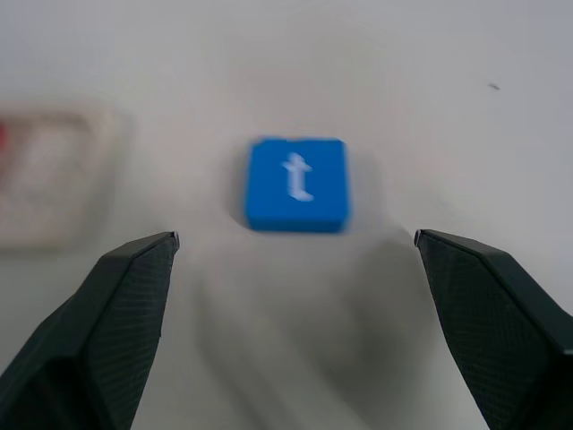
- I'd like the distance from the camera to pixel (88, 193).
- By my estimate, pixel (88, 193) is 11.9 cm from the camera.
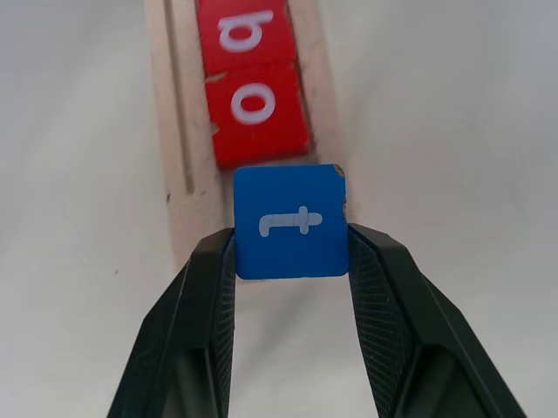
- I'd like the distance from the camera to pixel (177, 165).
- By my estimate, pixel (177, 165) is 11.9 cm from the camera.
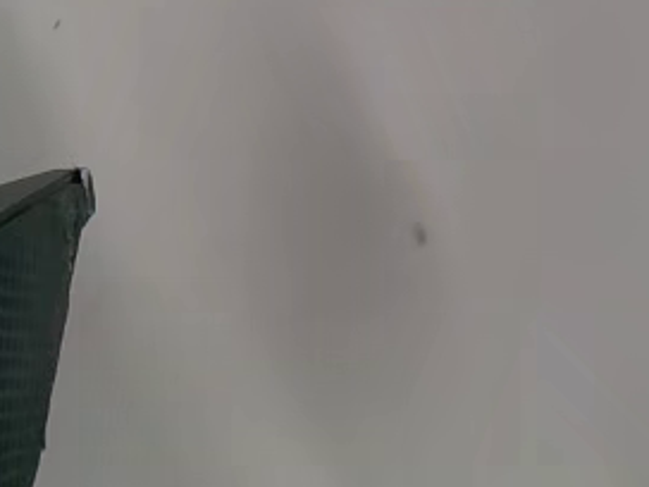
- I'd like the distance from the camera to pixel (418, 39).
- By my estimate, pixel (418, 39) is 19.3 cm from the camera.
